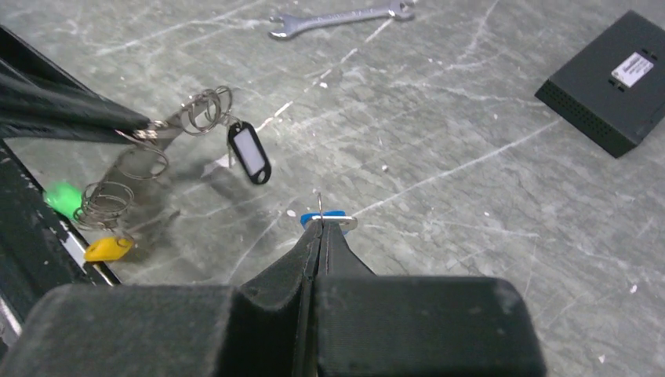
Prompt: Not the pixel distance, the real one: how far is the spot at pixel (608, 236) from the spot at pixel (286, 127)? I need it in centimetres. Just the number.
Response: 30.7

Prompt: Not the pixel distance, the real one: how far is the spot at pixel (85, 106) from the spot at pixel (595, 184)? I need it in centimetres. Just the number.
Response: 38.9

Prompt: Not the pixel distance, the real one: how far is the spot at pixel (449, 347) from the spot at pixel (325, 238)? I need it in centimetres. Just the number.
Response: 9.2

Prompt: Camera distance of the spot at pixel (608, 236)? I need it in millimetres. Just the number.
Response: 296

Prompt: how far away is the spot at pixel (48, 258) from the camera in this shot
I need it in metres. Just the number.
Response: 0.273

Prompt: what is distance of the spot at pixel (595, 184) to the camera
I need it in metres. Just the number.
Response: 0.317

